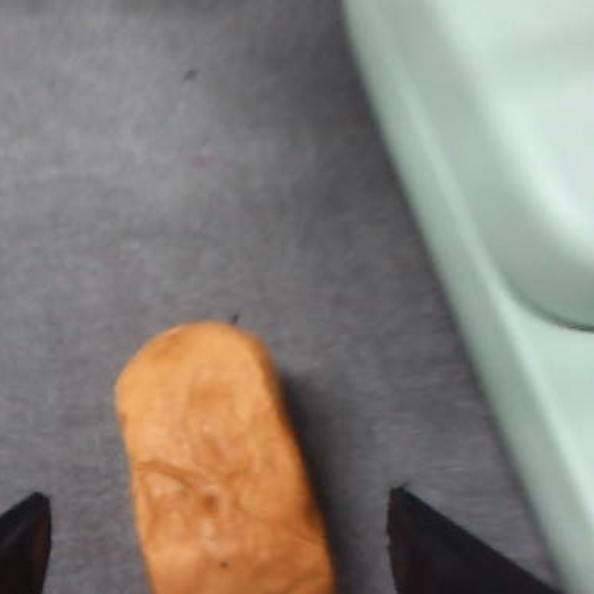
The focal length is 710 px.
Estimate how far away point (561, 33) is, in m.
0.187
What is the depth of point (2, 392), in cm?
23.8
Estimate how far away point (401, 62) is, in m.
0.220
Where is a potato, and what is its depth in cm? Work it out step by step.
Position in the image: (228, 519)
Edges: (136, 514), (306, 474)
Size in the image = sqrt((306 - 136)^2 + (514 - 474)^2) = 175 px
Actual size: about 4.6 cm
Depth = focal length * actual size / size in the image = 710 * 4.6 / 175 = 18.7 cm
